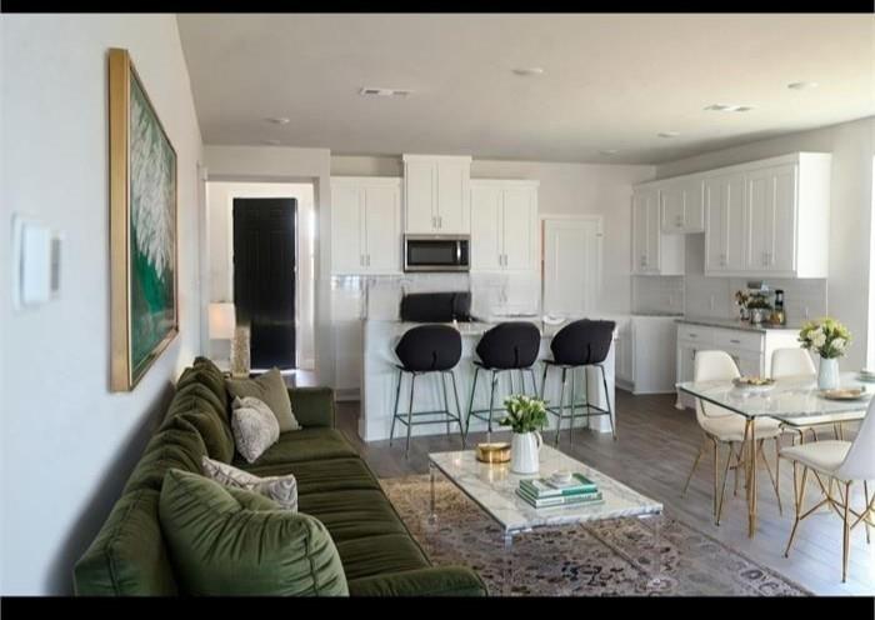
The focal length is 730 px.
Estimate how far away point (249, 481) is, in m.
2.225
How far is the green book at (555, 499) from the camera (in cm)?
301.6
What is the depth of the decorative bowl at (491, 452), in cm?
363.7
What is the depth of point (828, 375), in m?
4.008
